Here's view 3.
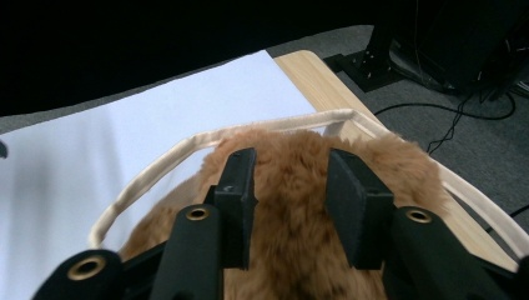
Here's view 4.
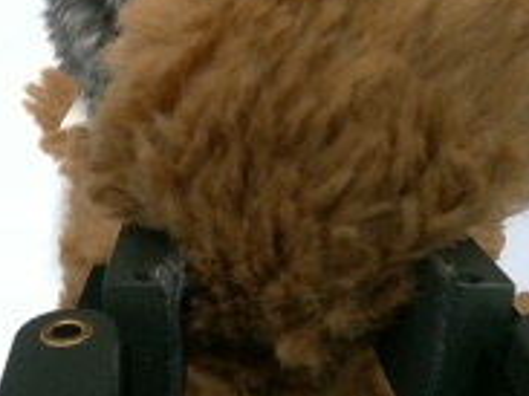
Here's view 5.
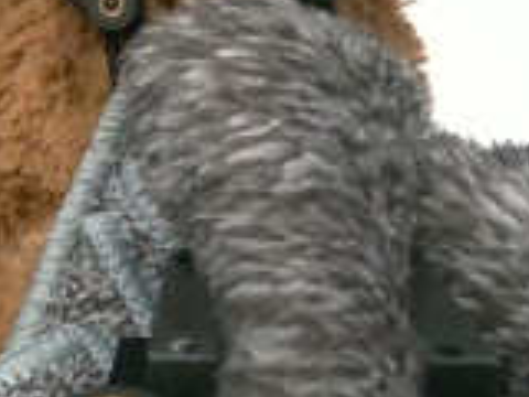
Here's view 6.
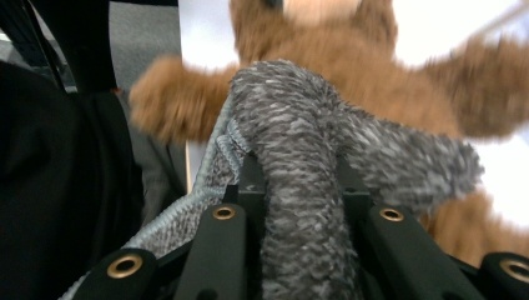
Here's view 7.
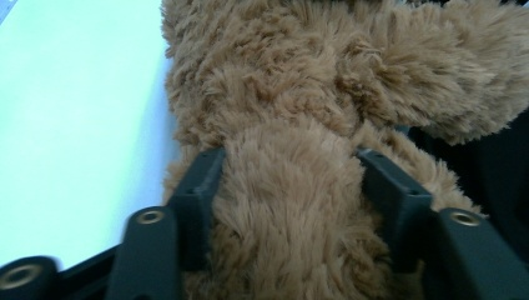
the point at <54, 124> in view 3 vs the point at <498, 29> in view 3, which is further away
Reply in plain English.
I think the point at <498, 29> in view 3.
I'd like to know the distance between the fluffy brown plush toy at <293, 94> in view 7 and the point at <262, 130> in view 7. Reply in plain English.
Best guess: 1.8 centimeters.
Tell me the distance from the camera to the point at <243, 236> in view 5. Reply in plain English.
The depth is 8.0 centimeters.
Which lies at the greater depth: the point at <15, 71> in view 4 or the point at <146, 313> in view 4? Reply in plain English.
The point at <15, 71> in view 4, I'd say.
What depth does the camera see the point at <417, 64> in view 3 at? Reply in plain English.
Roughly 147.8 centimeters.
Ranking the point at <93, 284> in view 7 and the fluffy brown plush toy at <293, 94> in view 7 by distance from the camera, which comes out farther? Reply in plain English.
Probably the fluffy brown plush toy at <293, 94> in view 7.
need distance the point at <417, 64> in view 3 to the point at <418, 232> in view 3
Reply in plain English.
About 170.0 centimeters.
